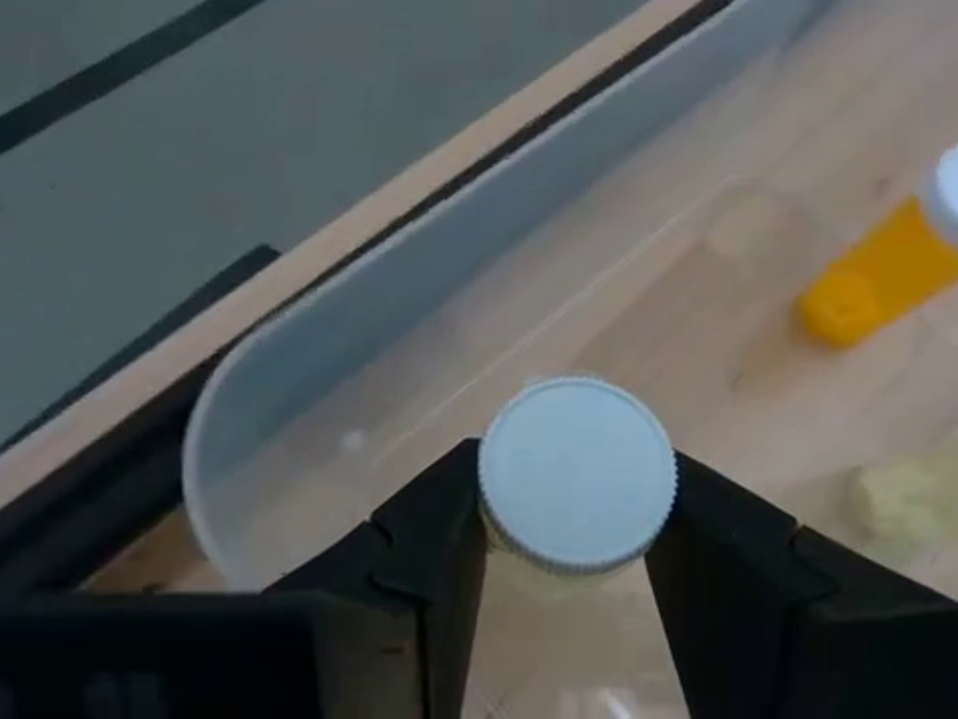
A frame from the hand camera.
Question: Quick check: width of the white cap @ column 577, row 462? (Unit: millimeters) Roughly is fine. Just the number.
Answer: 25

